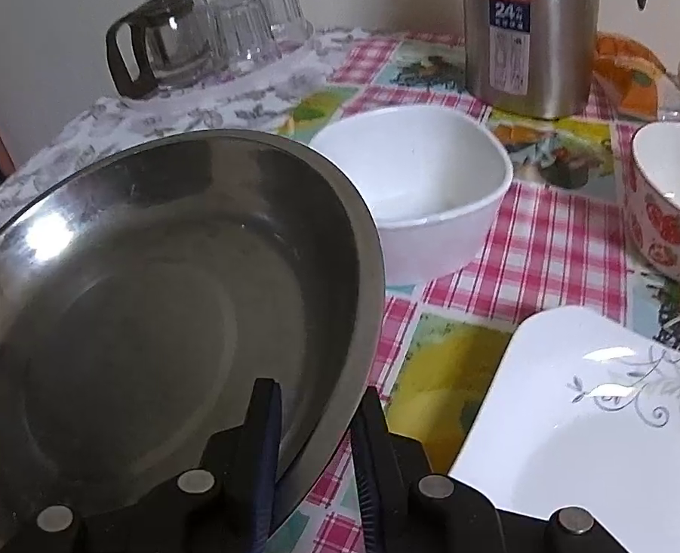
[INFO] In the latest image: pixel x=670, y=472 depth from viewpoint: 0.165 meters
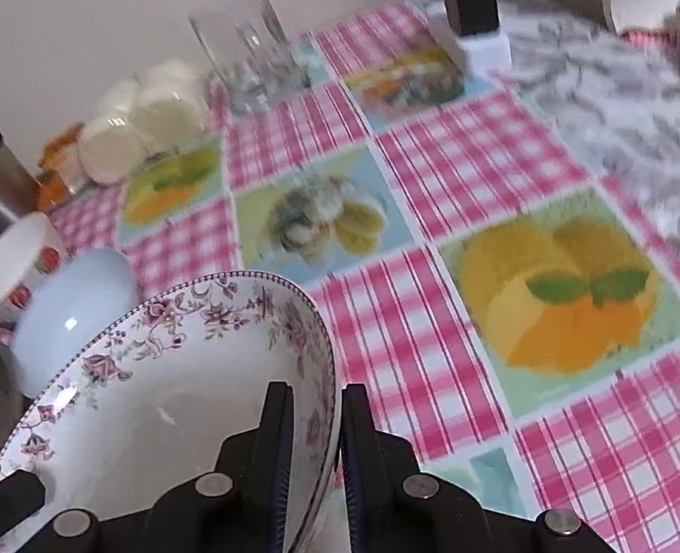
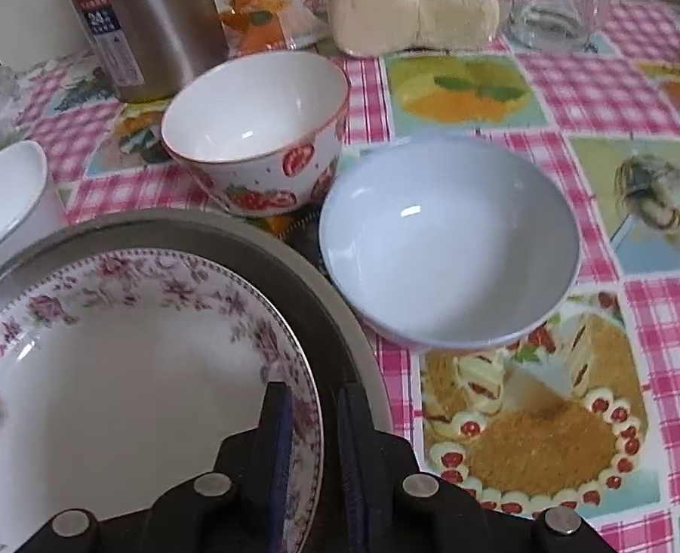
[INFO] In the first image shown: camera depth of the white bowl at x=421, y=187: 0.312 meters
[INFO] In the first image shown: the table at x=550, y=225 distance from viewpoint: 0.286 meters
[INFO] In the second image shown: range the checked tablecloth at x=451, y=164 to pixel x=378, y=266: 0.099 meters
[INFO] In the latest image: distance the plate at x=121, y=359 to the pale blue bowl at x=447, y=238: 0.173 meters
